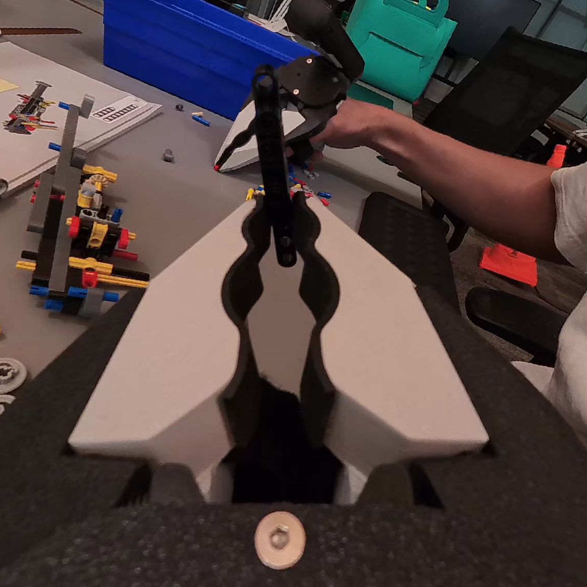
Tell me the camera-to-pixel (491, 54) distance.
1.332m

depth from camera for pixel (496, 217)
0.492m

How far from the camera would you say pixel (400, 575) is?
0.051m

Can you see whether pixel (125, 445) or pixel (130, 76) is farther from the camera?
Pixel (130, 76)

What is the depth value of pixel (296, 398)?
0.243m

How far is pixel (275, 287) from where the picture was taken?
0.315m

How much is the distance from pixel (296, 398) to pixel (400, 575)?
0.195m

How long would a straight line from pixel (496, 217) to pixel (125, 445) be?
0.516m

